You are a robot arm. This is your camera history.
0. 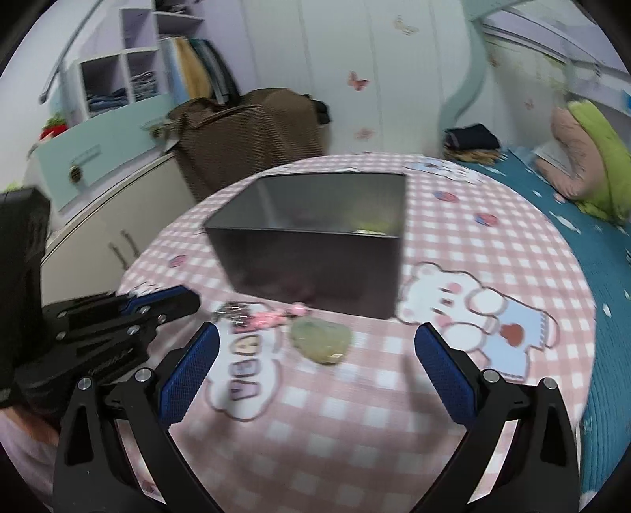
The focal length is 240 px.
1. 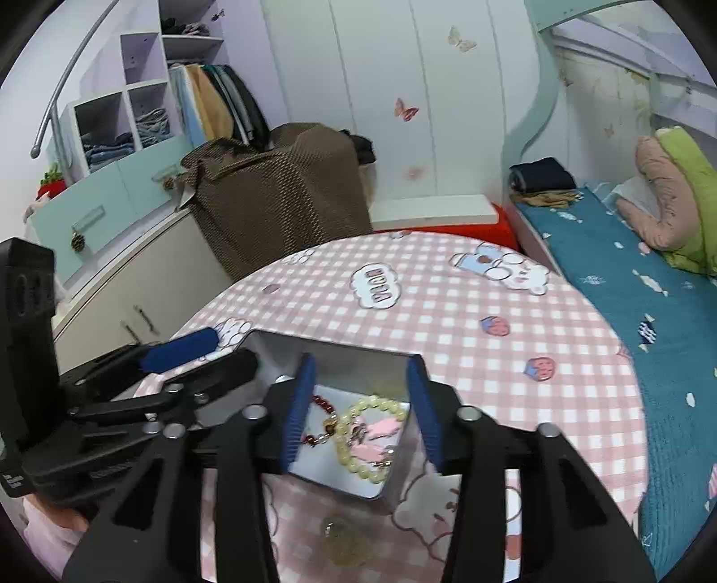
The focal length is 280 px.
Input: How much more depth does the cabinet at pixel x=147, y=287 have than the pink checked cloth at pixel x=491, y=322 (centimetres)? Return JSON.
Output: {"estimate_cm": 42.0}
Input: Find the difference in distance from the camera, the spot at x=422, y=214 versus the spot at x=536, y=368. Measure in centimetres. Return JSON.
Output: {"estimate_cm": 105.2}
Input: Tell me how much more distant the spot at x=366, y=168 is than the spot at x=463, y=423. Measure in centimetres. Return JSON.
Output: {"estimate_cm": 132.5}
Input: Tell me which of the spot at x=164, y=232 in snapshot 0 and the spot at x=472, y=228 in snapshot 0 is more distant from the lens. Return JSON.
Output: {"estimate": "spot at x=164, y=232 in snapshot 0"}
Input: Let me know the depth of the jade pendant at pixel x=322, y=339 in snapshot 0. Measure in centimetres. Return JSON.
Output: {"estimate_cm": 14.6}
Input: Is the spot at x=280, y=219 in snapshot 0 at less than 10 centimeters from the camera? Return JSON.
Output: {"estimate": false}
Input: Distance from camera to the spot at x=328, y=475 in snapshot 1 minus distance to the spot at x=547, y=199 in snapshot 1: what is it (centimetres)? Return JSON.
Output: {"estimate_cm": -81.9}
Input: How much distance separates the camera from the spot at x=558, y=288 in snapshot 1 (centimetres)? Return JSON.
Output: {"estimate_cm": 26.8}
